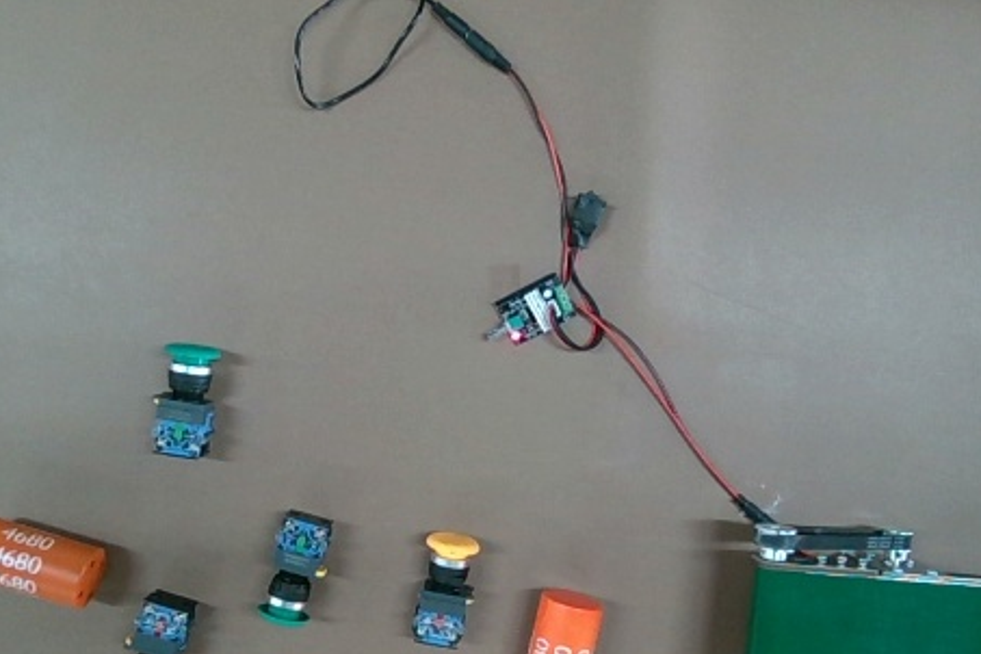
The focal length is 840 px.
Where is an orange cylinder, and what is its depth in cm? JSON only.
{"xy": [27, 559], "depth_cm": 58.3}
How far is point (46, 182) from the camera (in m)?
0.595
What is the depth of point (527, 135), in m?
0.600
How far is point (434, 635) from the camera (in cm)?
60.5
